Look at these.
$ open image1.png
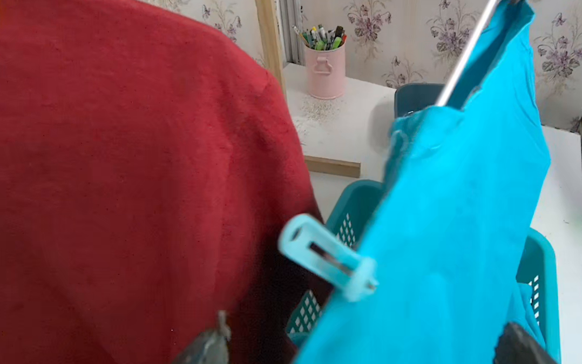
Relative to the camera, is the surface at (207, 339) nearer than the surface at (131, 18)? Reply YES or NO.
YES
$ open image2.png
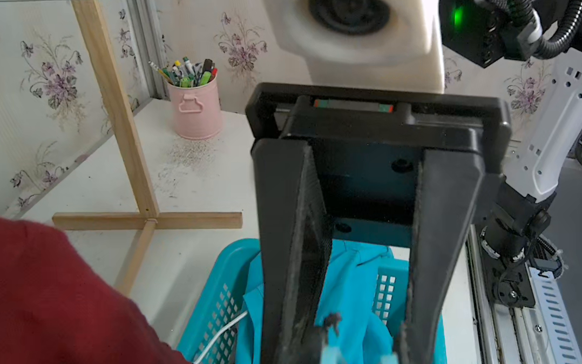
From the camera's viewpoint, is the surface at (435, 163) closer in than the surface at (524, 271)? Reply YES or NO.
YES
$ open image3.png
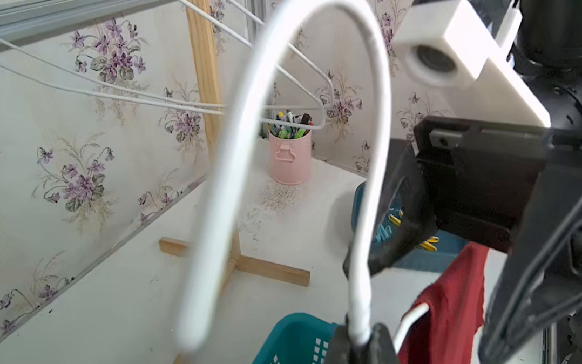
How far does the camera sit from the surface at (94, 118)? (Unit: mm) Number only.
655
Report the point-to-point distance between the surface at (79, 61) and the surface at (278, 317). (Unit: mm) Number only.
471
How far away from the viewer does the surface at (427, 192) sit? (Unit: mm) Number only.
209
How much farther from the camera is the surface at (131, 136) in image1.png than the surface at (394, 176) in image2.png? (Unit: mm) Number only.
24
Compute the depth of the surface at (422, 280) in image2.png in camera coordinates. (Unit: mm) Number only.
111
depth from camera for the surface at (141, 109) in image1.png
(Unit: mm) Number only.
153
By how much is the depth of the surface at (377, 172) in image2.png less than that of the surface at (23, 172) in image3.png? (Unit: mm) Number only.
463
